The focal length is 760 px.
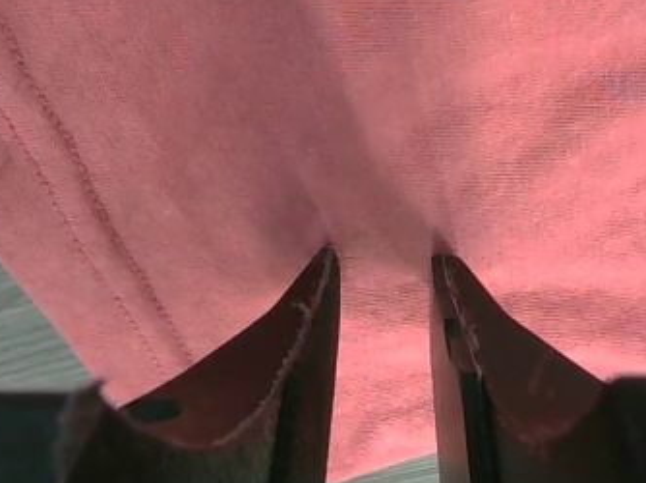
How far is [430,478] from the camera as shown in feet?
0.688

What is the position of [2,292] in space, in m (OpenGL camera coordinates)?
(-0.064, -0.010, -0.162)

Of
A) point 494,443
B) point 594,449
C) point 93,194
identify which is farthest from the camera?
point 93,194

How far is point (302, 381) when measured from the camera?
0.089 m

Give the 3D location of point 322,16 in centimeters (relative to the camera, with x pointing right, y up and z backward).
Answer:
(0.0, 3.5, -11.4)

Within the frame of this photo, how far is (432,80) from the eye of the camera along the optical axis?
0.121 m

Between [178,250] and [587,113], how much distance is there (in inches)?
3.10

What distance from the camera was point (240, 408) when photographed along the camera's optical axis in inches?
3.04

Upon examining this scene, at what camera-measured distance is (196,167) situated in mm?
135

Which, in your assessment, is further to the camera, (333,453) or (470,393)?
(333,453)

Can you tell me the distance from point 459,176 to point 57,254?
0.245 ft

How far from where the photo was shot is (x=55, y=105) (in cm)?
12.6

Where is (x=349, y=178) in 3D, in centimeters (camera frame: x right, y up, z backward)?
(0.5, 1.1, -13.6)

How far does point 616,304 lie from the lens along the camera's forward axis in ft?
0.511

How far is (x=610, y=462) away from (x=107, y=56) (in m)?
0.102

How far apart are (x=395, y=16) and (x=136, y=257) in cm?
6.9

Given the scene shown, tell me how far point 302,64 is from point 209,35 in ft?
0.049

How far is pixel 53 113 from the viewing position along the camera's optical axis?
4.99 inches

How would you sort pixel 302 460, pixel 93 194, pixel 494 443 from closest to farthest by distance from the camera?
pixel 494 443 < pixel 302 460 < pixel 93 194

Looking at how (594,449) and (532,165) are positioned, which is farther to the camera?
(532,165)

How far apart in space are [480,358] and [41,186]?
0.274ft

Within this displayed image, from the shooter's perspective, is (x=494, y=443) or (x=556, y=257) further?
(x=556, y=257)

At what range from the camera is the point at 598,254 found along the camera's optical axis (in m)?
0.146
